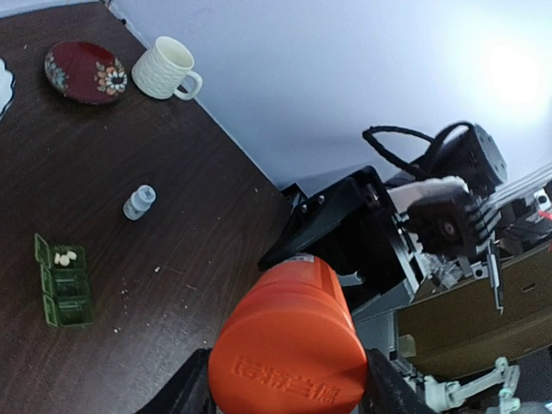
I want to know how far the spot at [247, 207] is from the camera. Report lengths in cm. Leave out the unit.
57.2
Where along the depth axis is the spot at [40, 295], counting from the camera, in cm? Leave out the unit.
22.5
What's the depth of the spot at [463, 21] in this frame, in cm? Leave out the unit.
42.2
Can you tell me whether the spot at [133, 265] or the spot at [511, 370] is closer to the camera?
spot at [133, 265]
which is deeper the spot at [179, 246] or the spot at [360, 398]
spot at [179, 246]
